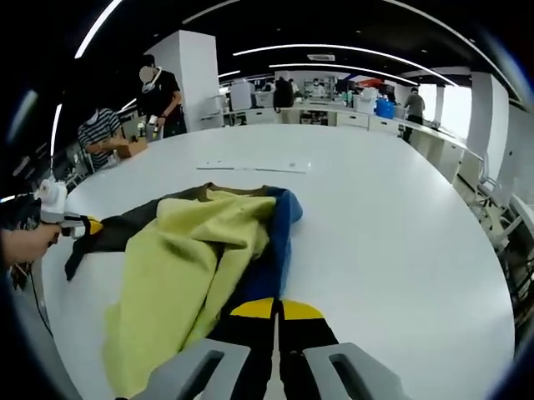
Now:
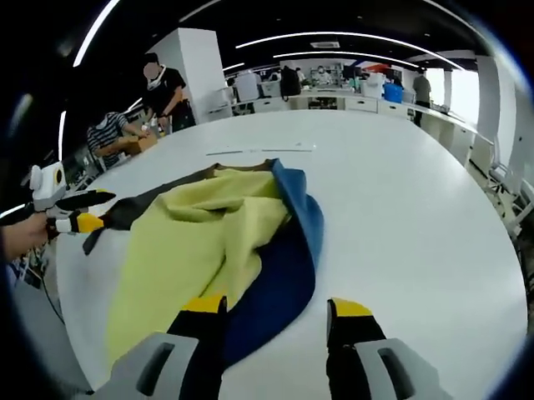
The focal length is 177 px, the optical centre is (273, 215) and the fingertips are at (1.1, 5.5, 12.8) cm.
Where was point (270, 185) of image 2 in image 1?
[267, 214]
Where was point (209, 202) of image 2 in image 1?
[202, 230]
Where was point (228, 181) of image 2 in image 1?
[224, 207]
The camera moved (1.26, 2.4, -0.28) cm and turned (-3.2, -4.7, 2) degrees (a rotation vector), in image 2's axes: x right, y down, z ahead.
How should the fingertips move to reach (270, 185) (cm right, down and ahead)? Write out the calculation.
Match in image 1: (267, 214)
Lens distortion: small
Corrected for the turn = (267, 214) rotated by (3.2, 4.7, -2) degrees = (281, 204)
Disparity in y = 204 − 185 = 19 px
Pixels from centre = 204 − 215 = -11 px
Depth = (focal length × move down − pixels from centre × move ahead) ÷ disparity = (177 × 2.4 − (-11) × (-0.28)) ÷ 19 = (424.8 − 3.08) ÷ 19 = 421.72 ÷ 19 = 22.2 cm
Right of the camera = (x − centre x) × depth ÷ focal length = (270 − 273) × 22.2 ÷ 177 = -0.4 cm
Down from the camera = (y − centre y) × depth ÷ focal length = (185 − 215) × 22.2 ÷ 177 = -3.8 cm
Offset = (right, down, depth) − fingertips = (-0.4, -3.8, 22.2) − (1.1, 5.5, 12.8) = (-1.5, -9.3, 9.4) cm
Would the fingertips close on that exact spot? no
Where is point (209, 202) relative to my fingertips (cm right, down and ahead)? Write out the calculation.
Match in image 1: (202, 230)
Lens distortion: too large to triangulate
Depth ≈ 22.6 cm
Right of the camera ≈ -8.7 cm
Down from the camera ≈ -1.8 cm
Offset = (right, down, depth) − fingertips = (-8.7, -1.8, 22.6) − (1.1, 5.5, 12.8) = (-9.8, -7.3, 9.8) cm
Would the fingertips close on that exact spot? no
